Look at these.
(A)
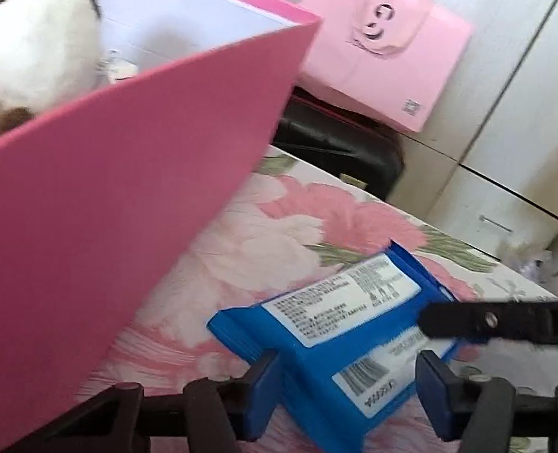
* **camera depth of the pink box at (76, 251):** 9.2 centimetres
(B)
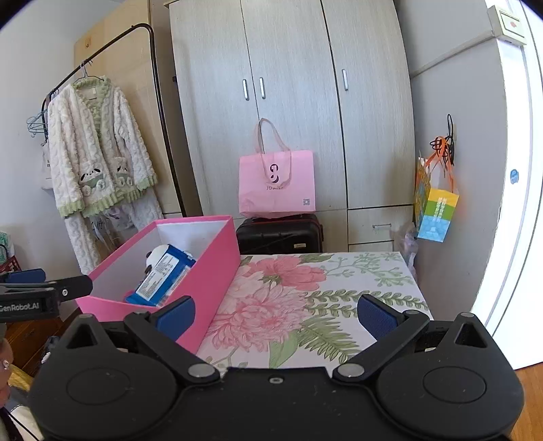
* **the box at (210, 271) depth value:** 39.2 centimetres
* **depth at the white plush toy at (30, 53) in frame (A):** 13.9 centimetres
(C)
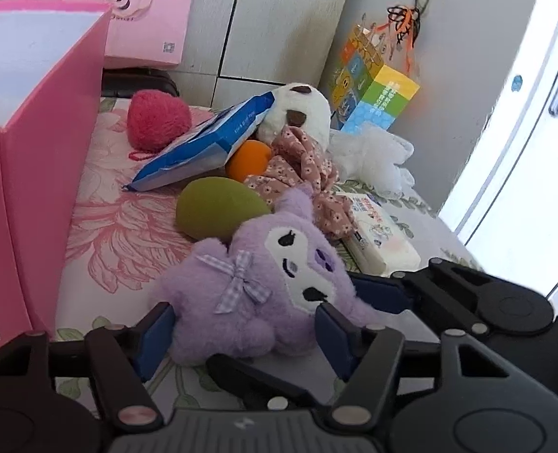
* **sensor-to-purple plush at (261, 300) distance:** 15.9 centimetres
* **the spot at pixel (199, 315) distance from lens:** 14.6 centimetres
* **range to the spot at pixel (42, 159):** 10.8 centimetres
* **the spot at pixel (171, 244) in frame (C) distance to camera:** 21.2 centimetres
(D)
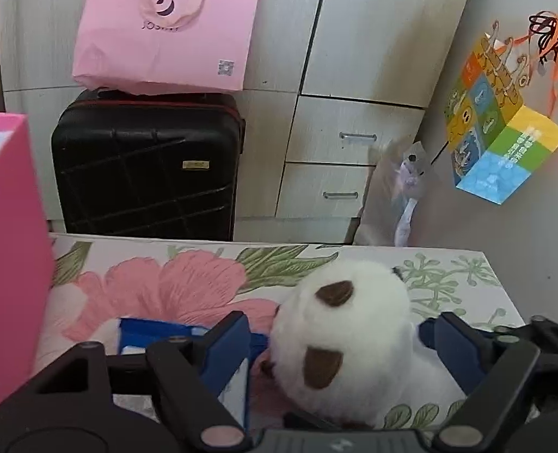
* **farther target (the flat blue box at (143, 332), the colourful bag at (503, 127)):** the colourful bag
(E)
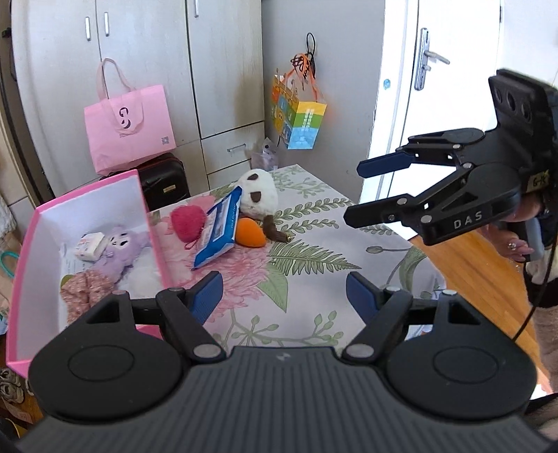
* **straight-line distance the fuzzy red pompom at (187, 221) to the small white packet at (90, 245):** 16.5 centimetres
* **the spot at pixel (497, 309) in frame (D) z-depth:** 28.1 centimetres
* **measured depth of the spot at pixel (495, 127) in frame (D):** 54.7 centimetres
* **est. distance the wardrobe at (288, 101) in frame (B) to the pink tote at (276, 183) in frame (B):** 36.2 centimetres
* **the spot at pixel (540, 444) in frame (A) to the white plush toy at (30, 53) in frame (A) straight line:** 30.5 centimetres
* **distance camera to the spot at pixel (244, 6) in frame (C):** 88.2 centimetres
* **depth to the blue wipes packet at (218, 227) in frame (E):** 35.8 centimetres
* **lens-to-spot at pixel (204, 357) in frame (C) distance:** 14.6 centimetres
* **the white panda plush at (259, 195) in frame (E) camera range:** 40.3 centimetres
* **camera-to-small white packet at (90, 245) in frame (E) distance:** 31.6 centimetres
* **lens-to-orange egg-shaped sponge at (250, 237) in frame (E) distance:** 37.7 centimetres
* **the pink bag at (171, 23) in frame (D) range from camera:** 61.5 centimetres
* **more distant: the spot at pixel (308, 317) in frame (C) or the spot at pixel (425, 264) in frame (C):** the spot at pixel (425, 264) in frame (C)
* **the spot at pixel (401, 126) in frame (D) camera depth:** 98.8 centimetres
